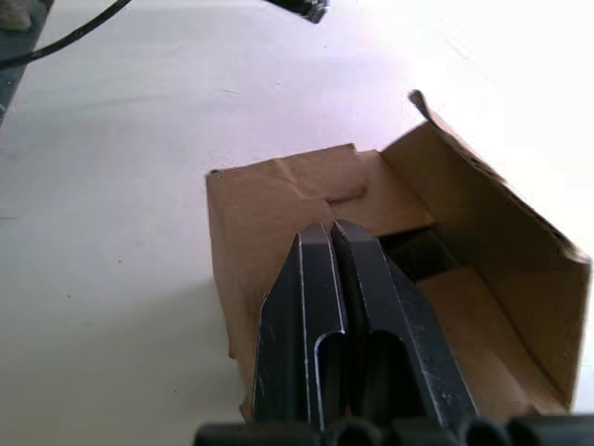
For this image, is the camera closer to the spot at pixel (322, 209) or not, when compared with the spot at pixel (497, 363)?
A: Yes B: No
B
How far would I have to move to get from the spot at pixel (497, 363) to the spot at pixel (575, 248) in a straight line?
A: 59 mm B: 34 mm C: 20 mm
B
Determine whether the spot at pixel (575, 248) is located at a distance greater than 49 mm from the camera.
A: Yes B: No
A
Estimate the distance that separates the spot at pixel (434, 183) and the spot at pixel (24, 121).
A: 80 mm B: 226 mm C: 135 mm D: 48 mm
B
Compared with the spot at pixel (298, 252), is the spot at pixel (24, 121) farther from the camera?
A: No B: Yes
B
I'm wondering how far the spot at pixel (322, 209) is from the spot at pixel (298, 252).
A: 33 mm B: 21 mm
A
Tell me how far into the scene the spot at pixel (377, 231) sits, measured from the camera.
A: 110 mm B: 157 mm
A
